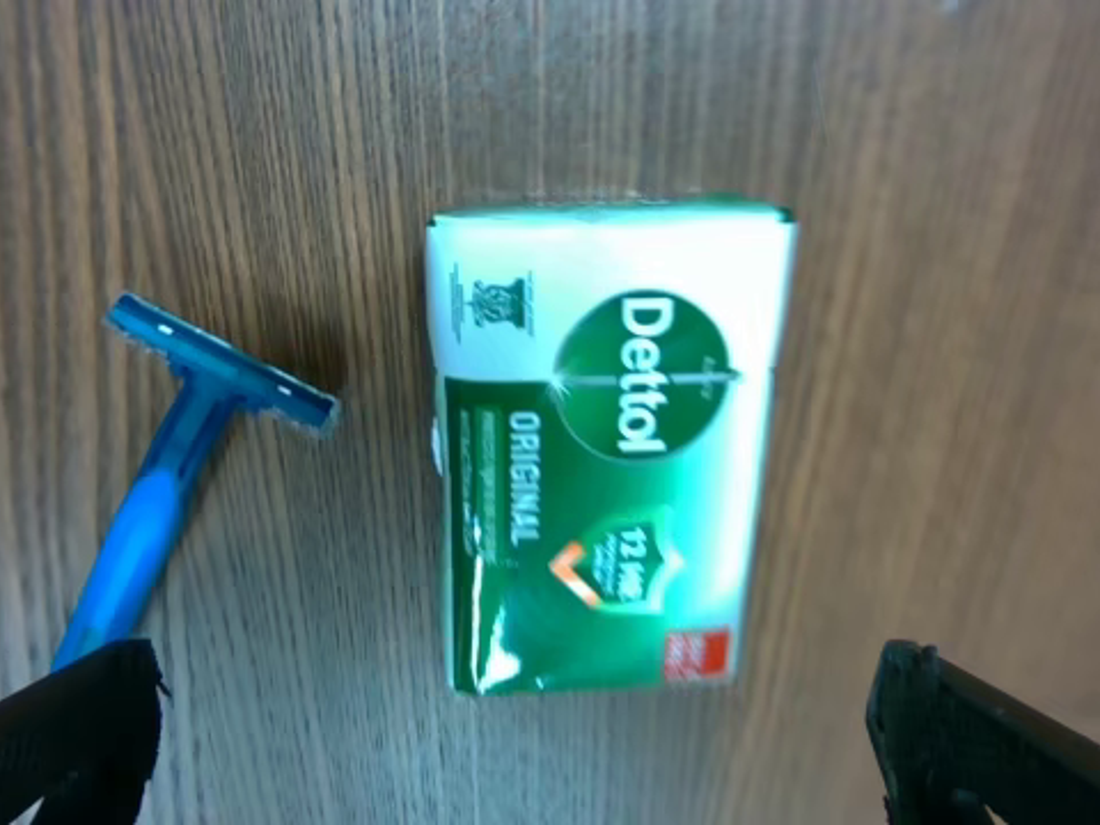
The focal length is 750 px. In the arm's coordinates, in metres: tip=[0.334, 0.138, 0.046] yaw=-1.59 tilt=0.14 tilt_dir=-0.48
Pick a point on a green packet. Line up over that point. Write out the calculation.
Green packet: at (606, 308)
Going straight down, the gripper lands at: (502, 547)
Offset right in the picture ≈ 0.015 m
Offset up in the picture ≈ 0.041 m
Picture right, in the arm's axes = (cos(yaw), sin(yaw)) = (cos(-1.59), sin(-1.59)) = (-0.019, -1.000)
Picture up, in the arm's axes = (-sin(yaw), cos(yaw)) = (1.000, -0.019)
Move = offset right × picture right + offset up × picture up = 0.015 × (-0.019, -1.000) + 0.041 × (1.000, -0.019) = (0.041, -0.016) m
Goal = tip + move = (0.334, 0.138) + (0.041, -0.016) = (0.375, 0.122) m
Distance to move = √(0.041² + (-0.016)²) = 0.044 m
Lined up to begin with (within 0.02 m)? 0.044 ≥ 0.02, so no
